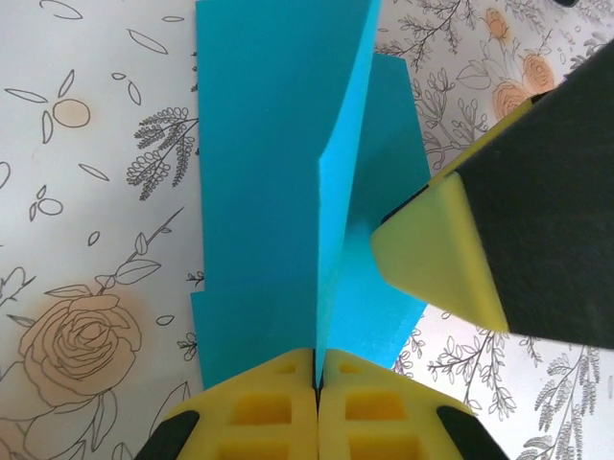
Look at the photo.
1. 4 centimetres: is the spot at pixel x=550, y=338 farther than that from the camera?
Yes
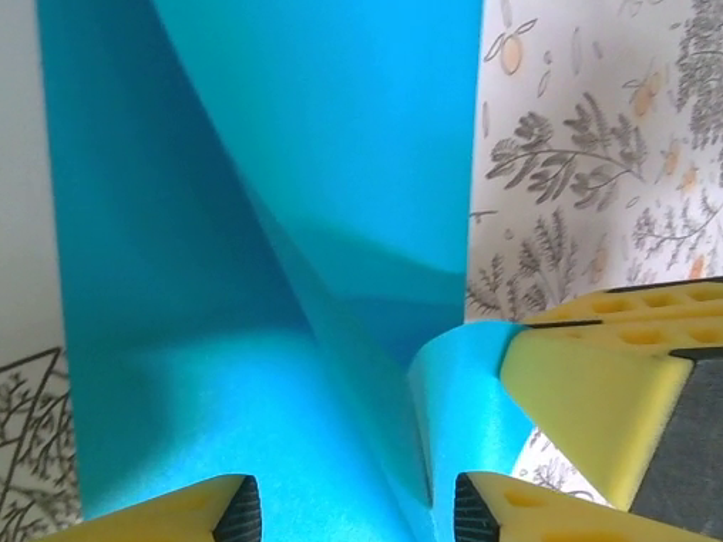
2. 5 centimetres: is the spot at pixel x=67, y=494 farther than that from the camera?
Yes
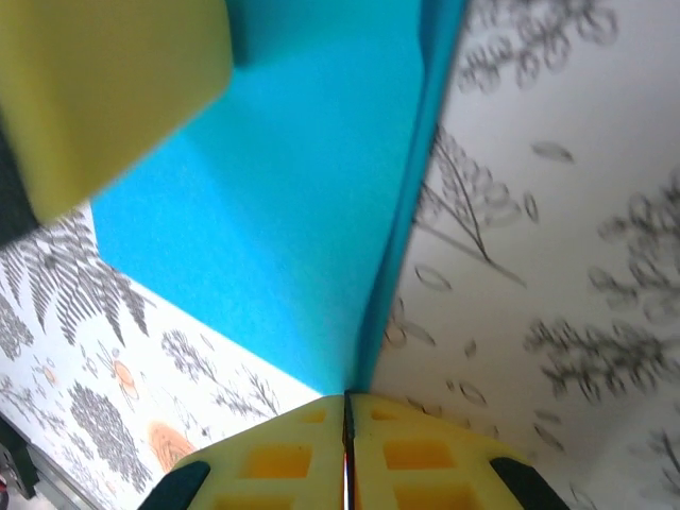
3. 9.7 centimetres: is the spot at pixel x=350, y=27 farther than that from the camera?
No
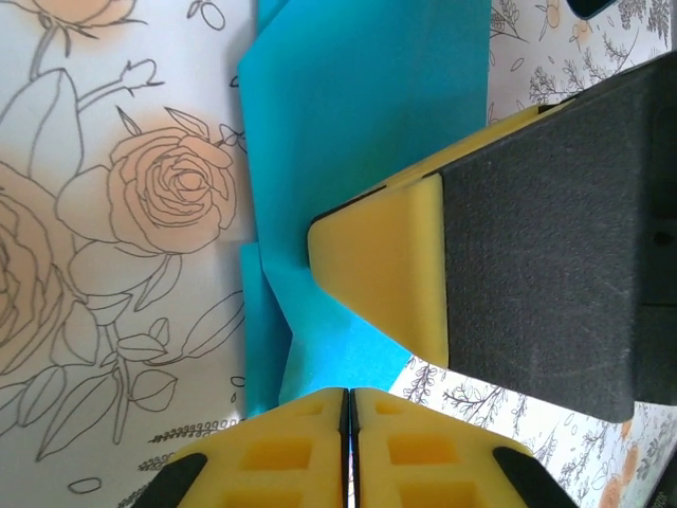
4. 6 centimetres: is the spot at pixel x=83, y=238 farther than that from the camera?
Yes
